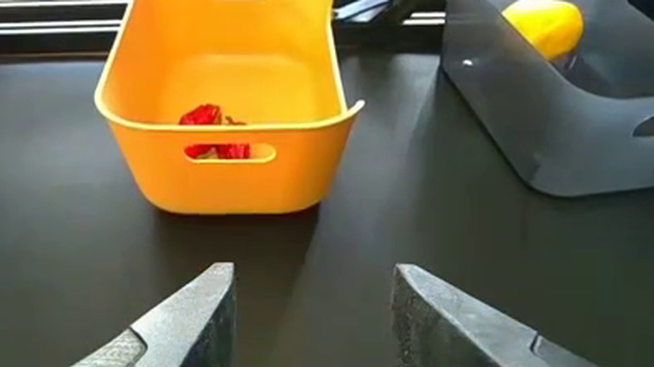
For the TCP to reach the yellow lemon, what translation is needed in the TCP frame? A rough figure will do. Right by 20 cm, then up by 4 cm, then forward by 32 cm
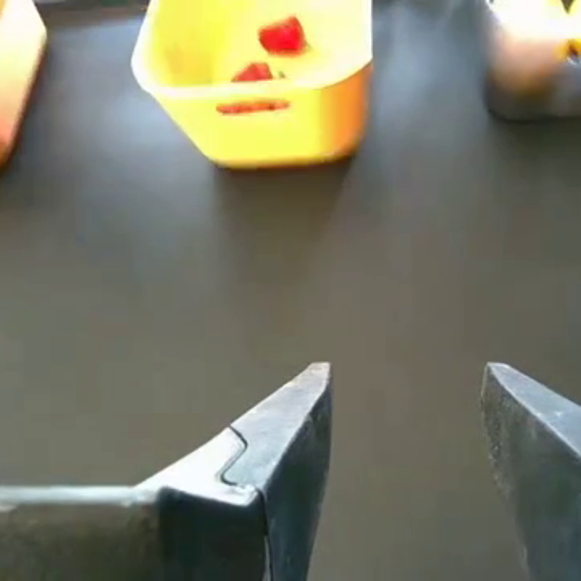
For the TCP to reach the red pepper located at column 283, row 34, what translation is needed in the TCP frame? A rough figure will do. Left by 7 cm, then up by 11 cm, then forward by 35 cm
